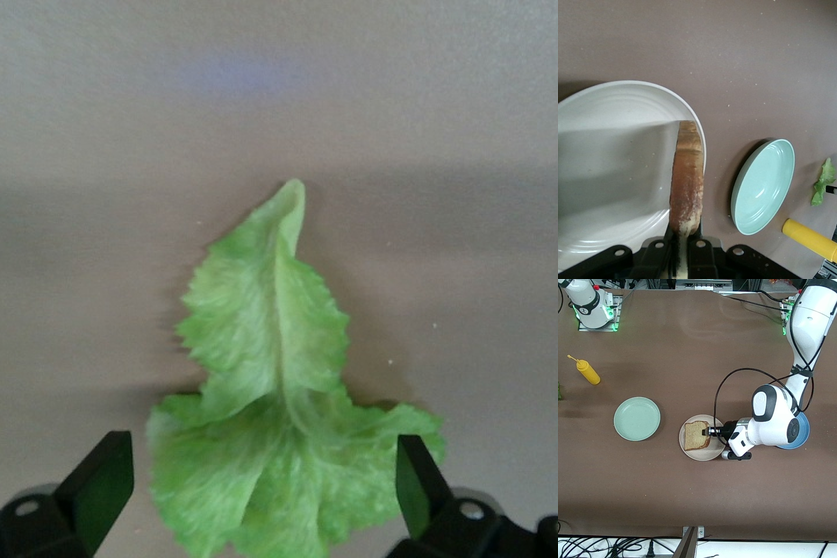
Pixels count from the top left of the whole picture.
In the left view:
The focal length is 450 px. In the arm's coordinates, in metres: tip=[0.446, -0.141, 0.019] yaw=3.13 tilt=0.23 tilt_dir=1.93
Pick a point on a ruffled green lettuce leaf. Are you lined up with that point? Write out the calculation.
Ruffled green lettuce leaf: pixel (271, 407)
Where the gripper would land: (267, 417)
Error right in the picture ≈ 0.002 m
Error up in the picture ≈ 0.004 m
Picture right, in the arm's axes = (cos(yaw), sin(yaw)) = (cos(3.13), sin(3.13)) = (-1.000, 0.012)
Picture up, in the arm's axes = (-sin(yaw), cos(yaw)) = (-0.012, -1.000)
Move = error right × picture right + error up × picture up = 0.002 × (-1.000, 0.012) + 0.004 × (-0.012, -1.000) = (-0.002, -0.004) m
New position = tip + move = (0.446, -0.141) + (-0.002, -0.004) = (0.444, -0.145) m
Distance to move = √((-0.002)² + (-0.004)²) = 0.004 m
Lined up (within 0.02 m)? 0.004 < 0.02, so yes
